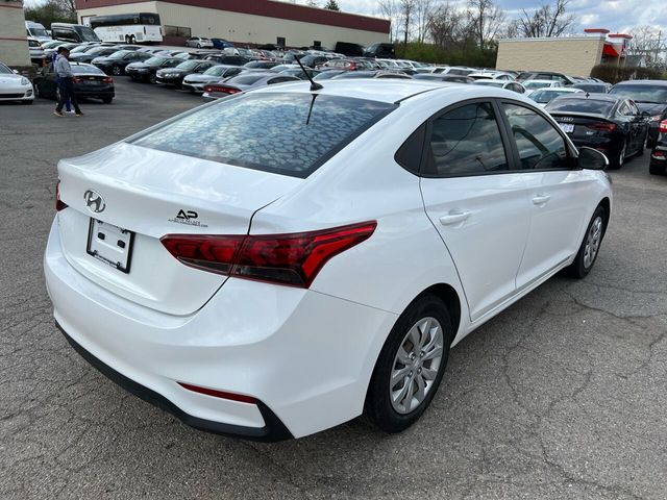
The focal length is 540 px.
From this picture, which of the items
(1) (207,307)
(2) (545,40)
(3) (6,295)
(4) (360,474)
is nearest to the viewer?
(1) (207,307)

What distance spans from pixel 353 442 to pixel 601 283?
3.26 m

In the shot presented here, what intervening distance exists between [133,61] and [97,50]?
489 cm

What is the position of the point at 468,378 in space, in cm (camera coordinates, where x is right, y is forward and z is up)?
(82, 331, -78)

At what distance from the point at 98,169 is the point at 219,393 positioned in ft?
4.13

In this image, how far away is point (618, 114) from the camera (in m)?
10.8

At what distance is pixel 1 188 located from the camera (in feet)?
23.7

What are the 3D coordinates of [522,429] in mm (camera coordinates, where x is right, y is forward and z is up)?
(987, 2840, -938)

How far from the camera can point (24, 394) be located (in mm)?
2969

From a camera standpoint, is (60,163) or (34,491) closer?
(34,491)

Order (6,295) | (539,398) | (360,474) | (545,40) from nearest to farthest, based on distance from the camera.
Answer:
(360,474) < (539,398) < (6,295) < (545,40)

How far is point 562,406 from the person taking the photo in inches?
120

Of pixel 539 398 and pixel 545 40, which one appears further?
pixel 545 40

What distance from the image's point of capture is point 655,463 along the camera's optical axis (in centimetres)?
262

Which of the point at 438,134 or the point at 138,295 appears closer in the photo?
the point at 138,295

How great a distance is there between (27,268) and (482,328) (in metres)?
3.78

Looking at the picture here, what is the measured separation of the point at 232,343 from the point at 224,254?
1.09 feet

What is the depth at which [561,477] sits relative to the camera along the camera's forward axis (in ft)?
8.24

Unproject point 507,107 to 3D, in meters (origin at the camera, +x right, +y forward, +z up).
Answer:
(1.13, 3.55, 0.93)

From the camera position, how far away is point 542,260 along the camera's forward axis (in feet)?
12.8

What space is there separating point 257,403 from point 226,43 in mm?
53953

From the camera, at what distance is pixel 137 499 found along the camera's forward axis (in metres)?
2.30

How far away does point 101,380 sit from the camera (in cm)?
312
